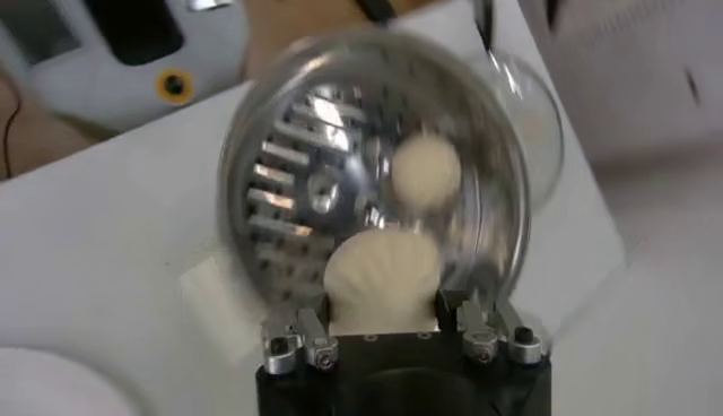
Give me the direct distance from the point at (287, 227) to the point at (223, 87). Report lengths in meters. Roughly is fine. They're about 0.74m apart.
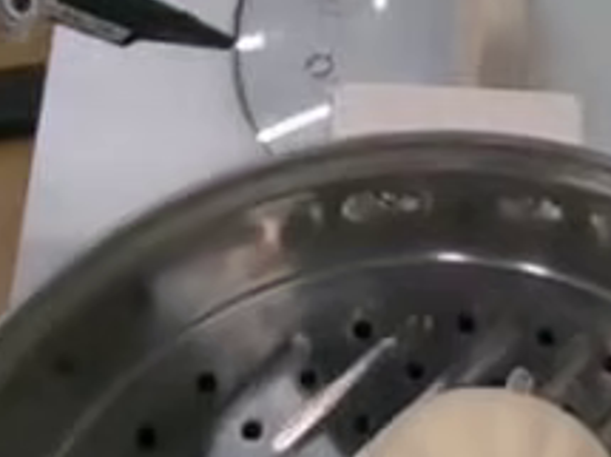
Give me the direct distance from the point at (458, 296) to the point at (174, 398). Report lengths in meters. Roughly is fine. They're about 0.10m apart.
